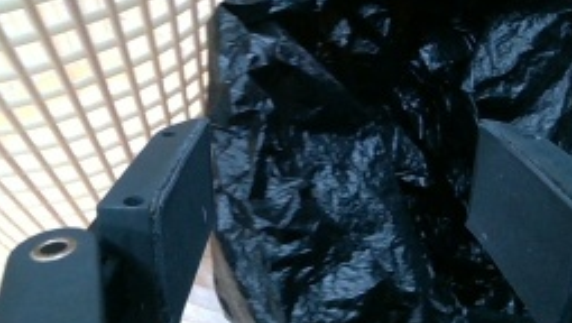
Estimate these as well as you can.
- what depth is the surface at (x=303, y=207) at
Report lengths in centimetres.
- 14.8 centimetres
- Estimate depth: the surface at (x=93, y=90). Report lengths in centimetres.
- 18.2 centimetres
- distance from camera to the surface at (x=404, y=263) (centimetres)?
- 18.8 centimetres
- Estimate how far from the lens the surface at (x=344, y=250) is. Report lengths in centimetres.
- 15.1 centimetres
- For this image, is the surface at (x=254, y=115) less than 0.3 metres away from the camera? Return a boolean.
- True
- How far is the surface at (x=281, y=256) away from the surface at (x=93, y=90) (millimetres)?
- 97 millimetres
